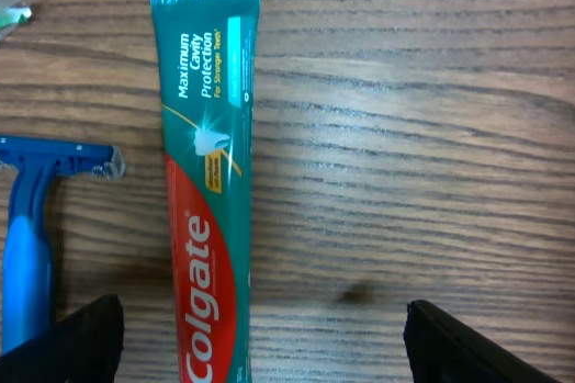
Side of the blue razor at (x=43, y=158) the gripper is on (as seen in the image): right
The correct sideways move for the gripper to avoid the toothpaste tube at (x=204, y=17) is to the right.
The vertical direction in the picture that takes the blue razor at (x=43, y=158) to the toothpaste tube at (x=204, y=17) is up.
